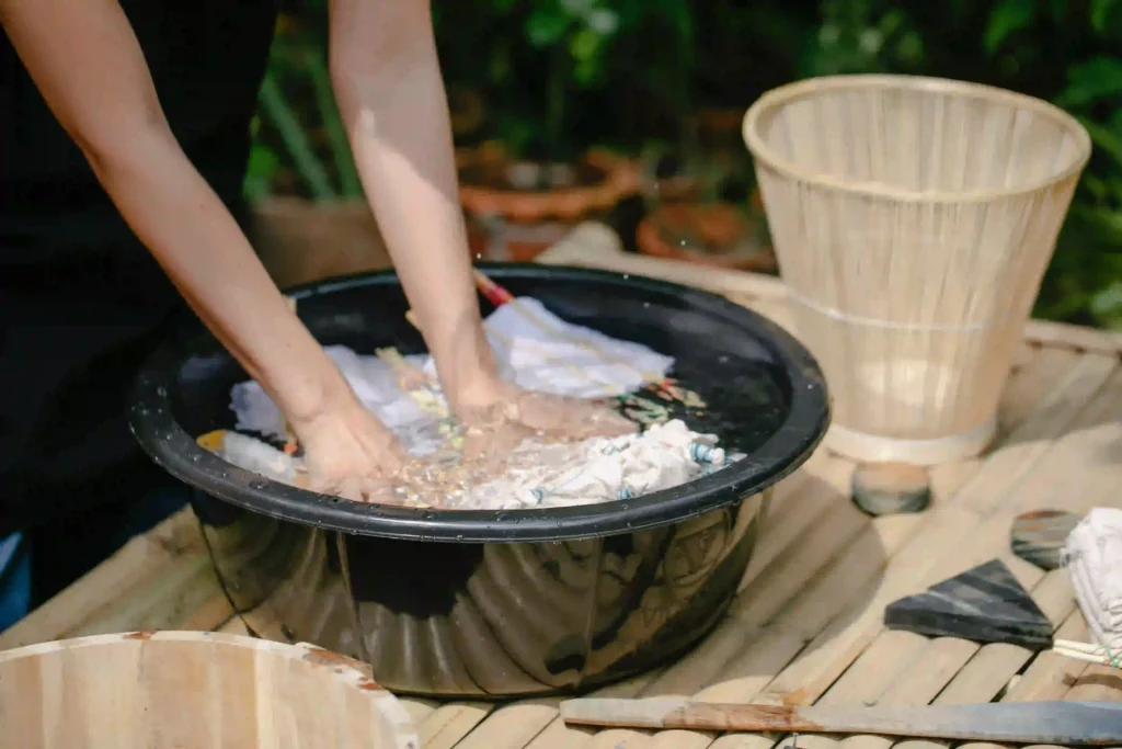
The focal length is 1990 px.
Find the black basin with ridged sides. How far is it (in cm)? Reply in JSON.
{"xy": [497, 562], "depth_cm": 133.6}
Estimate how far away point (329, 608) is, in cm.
139.7
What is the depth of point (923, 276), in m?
1.663
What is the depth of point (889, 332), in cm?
170.4
